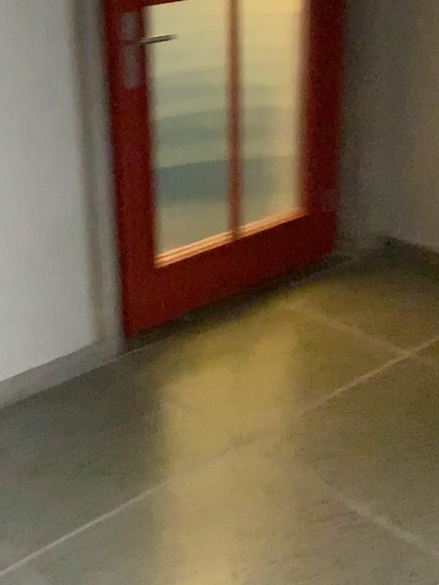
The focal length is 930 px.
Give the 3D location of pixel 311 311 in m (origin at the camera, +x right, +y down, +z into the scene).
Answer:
(0.32, 0.06, 3.33)

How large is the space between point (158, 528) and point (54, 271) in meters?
0.90

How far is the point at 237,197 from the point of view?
3.34 m

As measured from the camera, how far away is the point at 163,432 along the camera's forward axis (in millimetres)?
2616

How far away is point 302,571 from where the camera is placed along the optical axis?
6.87 feet

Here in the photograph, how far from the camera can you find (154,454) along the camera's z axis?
2.52 meters

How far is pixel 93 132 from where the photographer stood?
2.70 meters

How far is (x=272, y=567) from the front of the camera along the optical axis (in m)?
2.11

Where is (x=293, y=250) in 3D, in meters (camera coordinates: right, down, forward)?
(0.29, -0.16, 3.59)

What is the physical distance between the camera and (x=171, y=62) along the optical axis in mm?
2932

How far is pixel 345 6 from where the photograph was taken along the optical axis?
3413mm

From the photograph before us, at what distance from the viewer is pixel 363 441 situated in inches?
101

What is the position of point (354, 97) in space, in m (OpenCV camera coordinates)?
(0.52, -0.75, 3.55)

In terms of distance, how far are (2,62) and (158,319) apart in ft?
3.61
